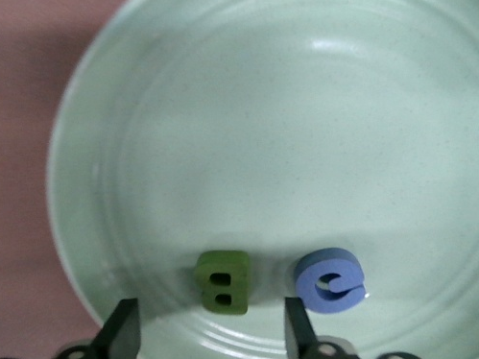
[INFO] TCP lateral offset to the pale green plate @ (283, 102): Right by 2.9 cm.
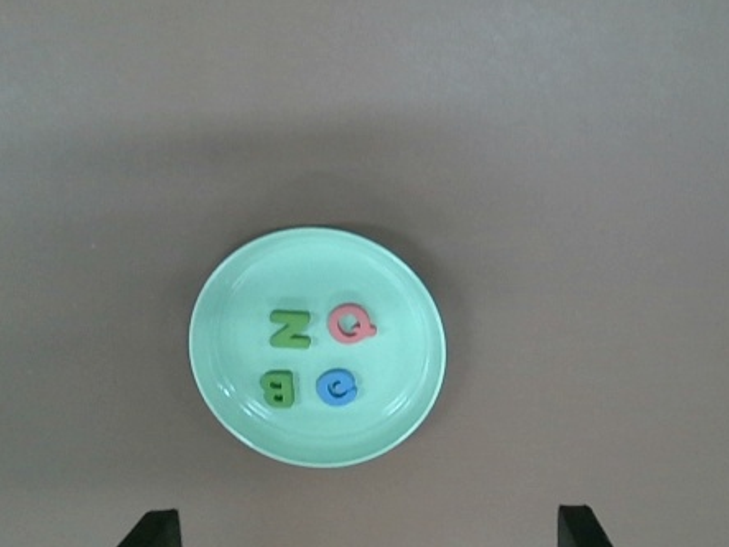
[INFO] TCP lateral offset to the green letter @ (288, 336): Left by 8.4 cm.
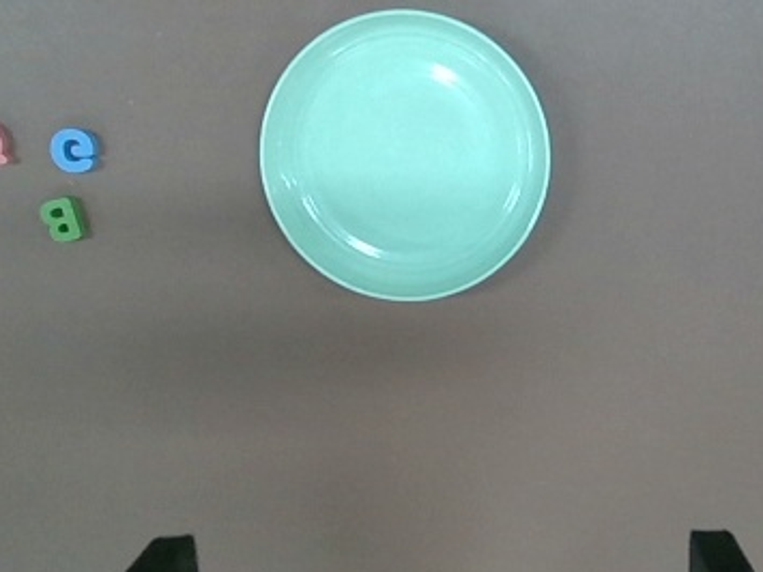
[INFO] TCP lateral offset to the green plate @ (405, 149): Left by 5.1 cm.
